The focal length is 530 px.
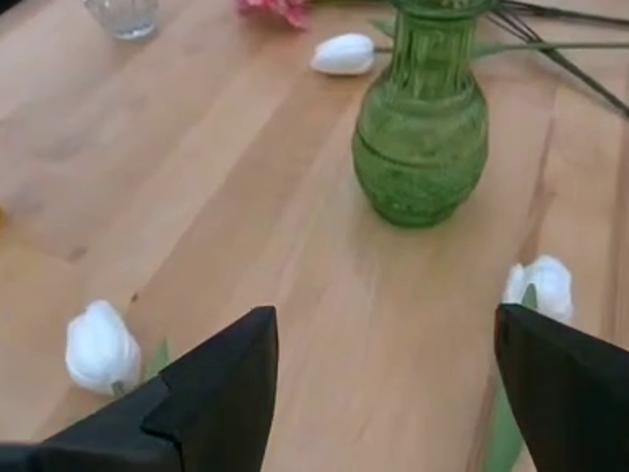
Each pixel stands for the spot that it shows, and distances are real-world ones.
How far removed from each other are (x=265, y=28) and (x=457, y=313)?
311mm

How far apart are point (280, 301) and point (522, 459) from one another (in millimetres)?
141

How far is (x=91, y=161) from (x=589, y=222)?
0.325 meters

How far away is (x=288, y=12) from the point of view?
17.24 inches

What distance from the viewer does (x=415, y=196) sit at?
280 mm

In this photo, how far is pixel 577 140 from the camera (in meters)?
0.364

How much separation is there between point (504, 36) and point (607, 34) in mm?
91

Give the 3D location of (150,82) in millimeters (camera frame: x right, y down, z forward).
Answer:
(-128, -120, 418)

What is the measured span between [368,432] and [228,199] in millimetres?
168

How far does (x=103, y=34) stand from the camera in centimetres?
46.2

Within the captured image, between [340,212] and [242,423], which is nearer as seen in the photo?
[242,423]

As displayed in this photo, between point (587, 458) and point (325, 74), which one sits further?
point (325, 74)

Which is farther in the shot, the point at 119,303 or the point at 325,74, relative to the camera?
the point at 325,74

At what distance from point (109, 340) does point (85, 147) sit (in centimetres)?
17.8

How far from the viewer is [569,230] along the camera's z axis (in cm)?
31.4

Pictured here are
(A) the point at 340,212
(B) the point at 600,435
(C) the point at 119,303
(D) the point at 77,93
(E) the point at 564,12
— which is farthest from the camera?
(E) the point at 564,12

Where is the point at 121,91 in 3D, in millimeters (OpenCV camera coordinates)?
(-148, -110, 409)

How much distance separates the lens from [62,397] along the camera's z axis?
25.7 cm

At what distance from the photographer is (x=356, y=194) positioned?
1.105 ft

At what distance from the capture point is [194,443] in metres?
0.063

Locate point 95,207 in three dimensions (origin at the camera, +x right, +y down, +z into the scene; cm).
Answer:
(-13.7, -1.8, 33.5)

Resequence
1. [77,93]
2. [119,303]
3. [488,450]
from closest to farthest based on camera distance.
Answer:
[488,450]
[119,303]
[77,93]

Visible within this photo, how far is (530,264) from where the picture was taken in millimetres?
289
